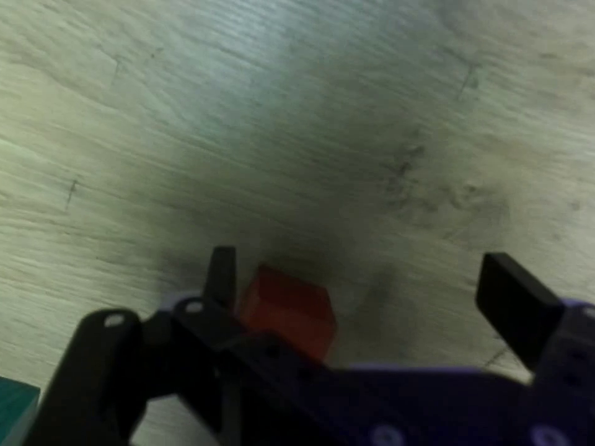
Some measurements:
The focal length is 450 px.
1. distance from the surface at (77, 196) to the surface at (574, 284) in cm? Just the number.
26.2
2. Please report the distance between the lens and the surface at (268, 225). Measure in cm. Just the number.
23.1
3. From this vantage point, how far off is the orange block @ (292, 303) in cm? Just the number.
20.4
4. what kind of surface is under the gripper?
Light wood-grain surface
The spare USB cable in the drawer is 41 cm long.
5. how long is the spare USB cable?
The spare USB cable is 41 cm long.
6. At what distance from the camera does the surface at (519, 244) appear in cm? Just the number.
24.4
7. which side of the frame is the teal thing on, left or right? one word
Left
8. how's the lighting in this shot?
Dim, with shadow around the gripper
